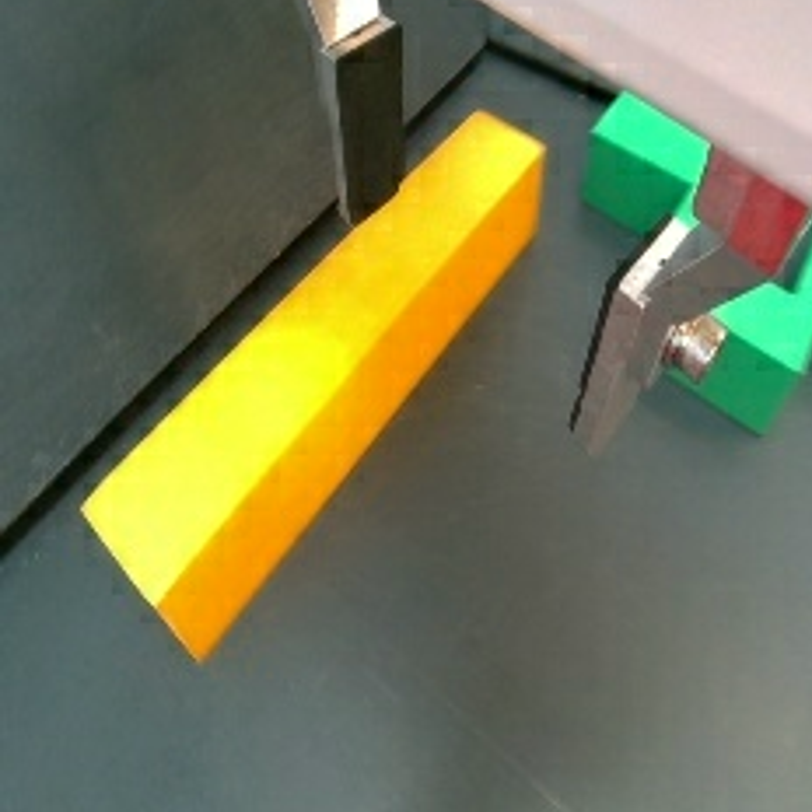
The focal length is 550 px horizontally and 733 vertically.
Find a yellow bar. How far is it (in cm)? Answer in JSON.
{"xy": [323, 390], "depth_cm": 17.8}
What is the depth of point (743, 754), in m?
0.160
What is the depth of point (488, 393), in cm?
22.3
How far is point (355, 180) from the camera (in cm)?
15.8
